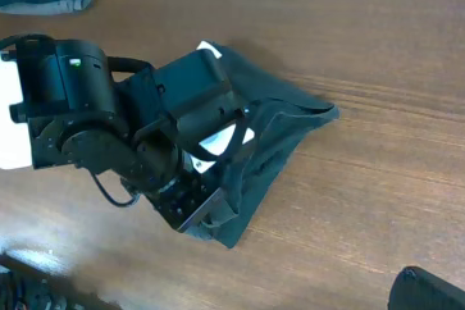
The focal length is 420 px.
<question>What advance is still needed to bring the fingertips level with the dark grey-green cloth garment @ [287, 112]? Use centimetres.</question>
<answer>around 39.1 centimetres</answer>
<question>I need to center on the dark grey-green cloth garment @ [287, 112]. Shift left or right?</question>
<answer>right</answer>
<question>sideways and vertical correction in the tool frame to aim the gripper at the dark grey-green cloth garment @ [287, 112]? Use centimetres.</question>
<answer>10.4 centimetres to the right, then 11.0 centimetres down</answer>
